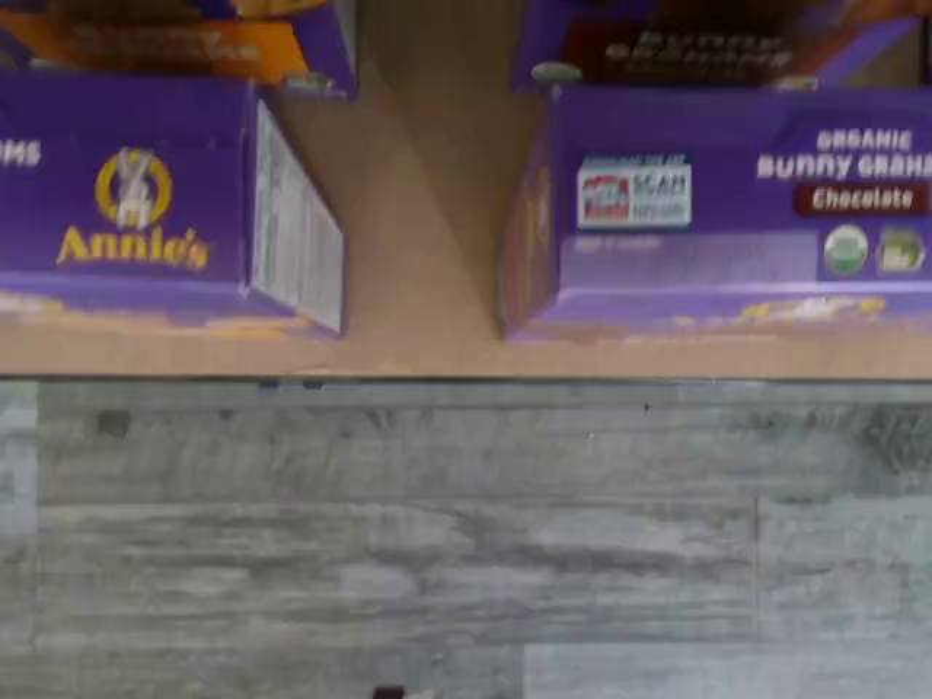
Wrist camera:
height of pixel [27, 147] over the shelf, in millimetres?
201
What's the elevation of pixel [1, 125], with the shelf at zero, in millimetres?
201
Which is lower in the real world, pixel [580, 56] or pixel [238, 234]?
pixel [580, 56]
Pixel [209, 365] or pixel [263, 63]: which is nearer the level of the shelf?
pixel [209, 365]
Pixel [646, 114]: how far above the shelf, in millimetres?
201
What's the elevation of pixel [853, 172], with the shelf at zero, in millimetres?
203
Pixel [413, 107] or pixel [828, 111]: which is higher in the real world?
pixel [828, 111]
